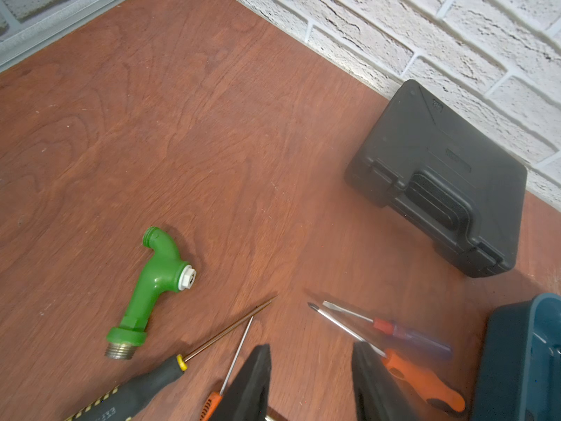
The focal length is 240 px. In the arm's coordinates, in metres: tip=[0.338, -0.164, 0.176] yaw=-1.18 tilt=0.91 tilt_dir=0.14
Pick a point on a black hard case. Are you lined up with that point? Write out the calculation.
Black hard case: at (427, 167)
Where the gripper would land if lowered vertically: (265, 333)
Offset right in the picture ≈ 0.183 m
Offset up in the picture ≈ 0.178 m
Picture right, in the arm's axes = (cos(yaw), sin(yaw)) = (cos(-1.18), sin(-1.18)) = (0.381, -0.925)
Picture up, in the arm's axes = (-sin(yaw), cos(yaw)) = (0.925, 0.381)
Move = offset right × picture right + offset up × picture up = 0.183 × (0.381, -0.925) + 0.178 × (0.925, 0.381) = (0.234, -0.101) m
Goal = tip + move = (0.338, -0.164) + (0.234, -0.101) = (0.572, -0.265) m
Distance to move = √(0.234² + (-0.101)²) = 0.255 m
Lined up (within 0.02 m)? 0.255 ≥ 0.02, so no
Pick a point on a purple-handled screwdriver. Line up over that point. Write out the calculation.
Purple-handled screwdriver: at (387, 326)
Where the gripper would land if lowered vertically: (265, 333)
Offset right in the picture ≈ 0.142 m
Offset up in the picture ≈ 0.004 m
Picture right, in the arm's axes = (cos(yaw), sin(yaw)) = (cos(-1.18), sin(-1.18)) = (0.381, -0.925)
Picture up, in the arm's axes = (-sin(yaw), cos(yaw)) = (0.925, 0.381)
Move = offset right × picture right + offset up × picture up = 0.142 × (0.381, -0.925) + 0.004 × (0.925, 0.381) = (0.058, -0.130) m
Goal = tip + move = (0.338, -0.164) + (0.058, -0.130) = (0.396, -0.294) m
Distance to move = √(0.058² + (-0.130)²) = 0.142 m
Already lined up (within 0.02 m)? 0.142 ≥ 0.02, so no
